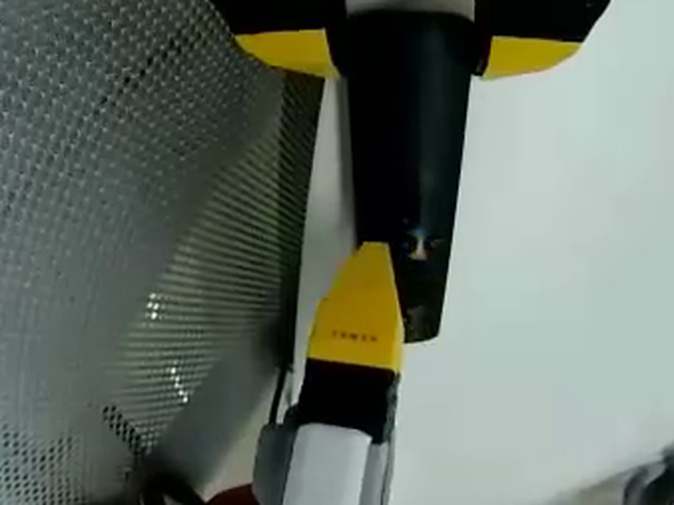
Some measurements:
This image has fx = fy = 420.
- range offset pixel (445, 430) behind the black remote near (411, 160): 6.7 inches
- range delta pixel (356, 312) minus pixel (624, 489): -10.4 inches
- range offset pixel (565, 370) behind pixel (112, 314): 4.0 inches
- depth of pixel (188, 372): 6.9 inches
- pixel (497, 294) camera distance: 7.6 inches
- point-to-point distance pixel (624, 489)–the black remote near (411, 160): 21.5 inches
